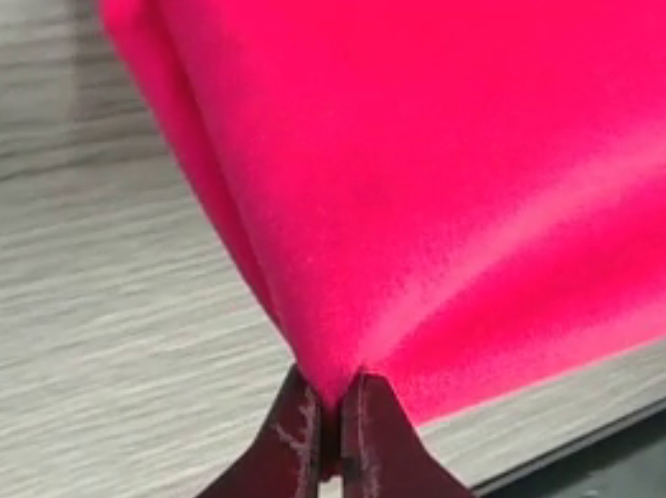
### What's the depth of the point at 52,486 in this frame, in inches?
about 8.0 inches

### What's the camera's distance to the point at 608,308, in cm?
about 17.5 centimeters

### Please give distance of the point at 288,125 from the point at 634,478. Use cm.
about 24.4 centimeters

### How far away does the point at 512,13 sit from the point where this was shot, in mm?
about 191 millimeters

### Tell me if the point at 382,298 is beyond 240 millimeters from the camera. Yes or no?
no

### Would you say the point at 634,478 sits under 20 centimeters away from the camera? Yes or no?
no

